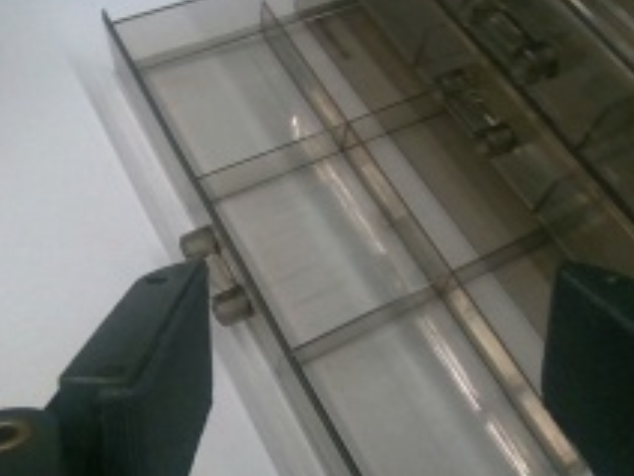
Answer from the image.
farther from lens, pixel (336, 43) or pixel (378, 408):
pixel (336, 43)
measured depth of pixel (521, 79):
18.4 centimeters
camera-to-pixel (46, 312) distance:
21.6 centimeters
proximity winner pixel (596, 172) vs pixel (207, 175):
pixel (596, 172)
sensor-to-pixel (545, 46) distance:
18.2 centimeters
